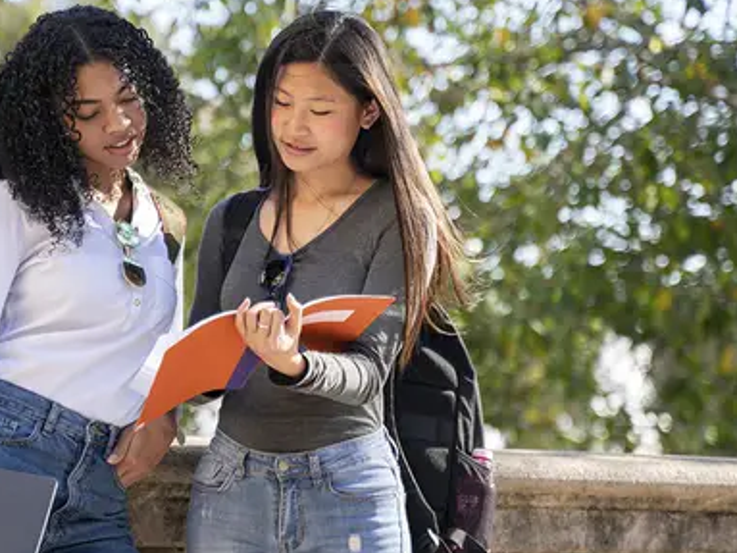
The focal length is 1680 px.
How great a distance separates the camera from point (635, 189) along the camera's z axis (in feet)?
28.6

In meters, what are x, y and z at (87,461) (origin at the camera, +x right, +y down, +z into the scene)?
(-0.48, 0.32, 2.85)

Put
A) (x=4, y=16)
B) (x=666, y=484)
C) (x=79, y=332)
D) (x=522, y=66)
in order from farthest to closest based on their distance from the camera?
(x=4, y=16), (x=522, y=66), (x=666, y=484), (x=79, y=332)

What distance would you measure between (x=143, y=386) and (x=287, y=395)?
263 mm

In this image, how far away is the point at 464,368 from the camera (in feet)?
10.3

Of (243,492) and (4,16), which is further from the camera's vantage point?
(4,16)

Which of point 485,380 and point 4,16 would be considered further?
point 4,16

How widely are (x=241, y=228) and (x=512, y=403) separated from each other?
7264 millimetres

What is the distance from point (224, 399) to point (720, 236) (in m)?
5.63

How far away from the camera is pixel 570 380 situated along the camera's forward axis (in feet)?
30.4

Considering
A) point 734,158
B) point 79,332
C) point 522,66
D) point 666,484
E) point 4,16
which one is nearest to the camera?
point 79,332

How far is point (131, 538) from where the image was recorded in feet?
9.79

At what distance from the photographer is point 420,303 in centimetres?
291

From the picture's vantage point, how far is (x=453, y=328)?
3118 mm

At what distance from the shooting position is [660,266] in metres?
8.83

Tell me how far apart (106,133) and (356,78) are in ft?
1.49

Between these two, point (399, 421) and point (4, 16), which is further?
point (4, 16)

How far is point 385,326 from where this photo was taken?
2835 millimetres

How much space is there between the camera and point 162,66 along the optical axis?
10.2ft

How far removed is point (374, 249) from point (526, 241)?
5.97 m

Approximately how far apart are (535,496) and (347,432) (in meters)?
0.87

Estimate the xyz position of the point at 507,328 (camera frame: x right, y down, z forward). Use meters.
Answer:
(0.71, 0.27, 8.71)

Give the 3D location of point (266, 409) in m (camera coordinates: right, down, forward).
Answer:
(-0.18, 0.23, 2.89)
